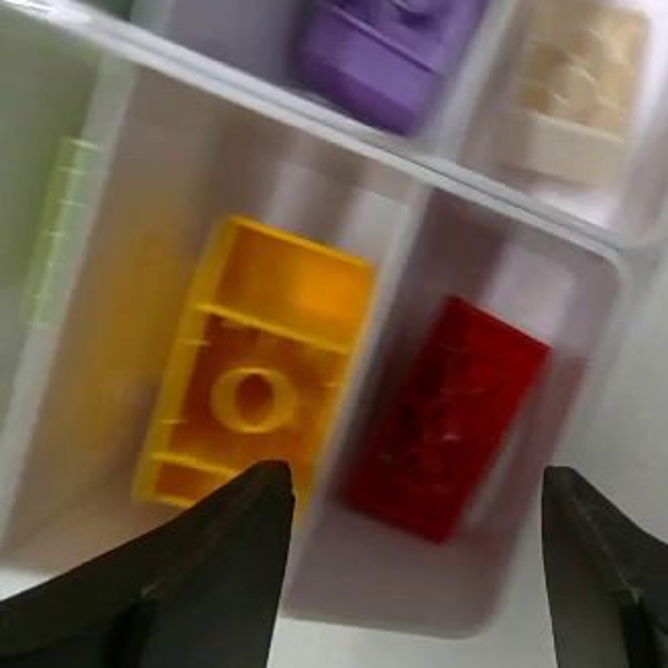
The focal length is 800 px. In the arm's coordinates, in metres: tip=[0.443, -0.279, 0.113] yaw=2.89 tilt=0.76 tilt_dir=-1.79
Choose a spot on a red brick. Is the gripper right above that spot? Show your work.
Red brick: pixel (447, 418)
Spot straight below the gripper: (432, 424)
Error right in the picture ≈ 0.004 m
Error up in the picture ≈ 0.002 m
Picture right, in the arm's axes = (cos(yaw), sin(yaw)) = (cos(2.89), sin(2.89)) = (-0.969, 0.249)
Picture up, in the arm's axes = (-sin(yaw), cos(yaw)) = (-0.249, -0.969)
Move = error right × picture right + error up × picture up = 0.004 × (-0.969, 0.249) + 0.002 × (-0.249, -0.969) = (-0.004, -0.001) m
Target = tip + move = (0.443, -0.279) + (-0.004, -0.001) = (0.439, -0.280) m
Length of the move = √((-0.004)² + (-0.001)²) = 0.004 m
Lined up (within 0.02 m)? 0.004 < 0.02, so yes
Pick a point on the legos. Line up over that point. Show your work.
Legos: pixel (255, 390)
Spot straight below the gripper: (432, 424)
Error right in the picture ≈ -0.032 m
Error up in the picture ≈ 0.017 m
Picture right, in the arm's axes = (cos(yaw), sin(yaw)) = (cos(2.89), sin(2.89)) = (-0.969, 0.249)
Picture up, in the arm's axes = (-sin(yaw), cos(yaw)) = (-0.249, -0.969)
Move = error right × picture right + error up × picture up = -0.032 × (-0.969, 0.249) + 0.017 × (-0.249, -0.969) = (0.027, -0.024) m
Target = tip + move = (0.443, -0.279) + (0.027, -0.024) = (0.470, -0.303) m
Length of the move = √(0.027² + (-0.024)²) = 0.036 m
Lined up already (within 0.02 m)? 0.036 ≥ 0.02, so no
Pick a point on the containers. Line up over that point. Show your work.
Containers: pixel (609, 265)
Spot straight below the gripper: (432, 424)
Error right in the picture ≈ 0.039 m
Error up in the picture ≈ 0.041 m
Picture right, in the arm's axes = (cos(yaw), sin(yaw)) = (cos(2.89), sin(2.89)) = (-0.969, 0.249)
Picture up, in the arm's axes = (-sin(yaw), cos(yaw)) = (-0.249, -0.969)
Move = error right × picture right + error up × picture up = 0.039 × (-0.969, 0.249) + 0.041 × (-0.249, -0.969) = (-0.048, -0.030) m
Target = tip + move = (0.443, -0.279) + (-0.048, -0.030) = (0.395, -0.309) m
Length of the move = √((-0.048)² + (-0.030)²) = 0.057 m
Lined up already (within 0.02 m)? 0.057 ≥ 0.02, so no
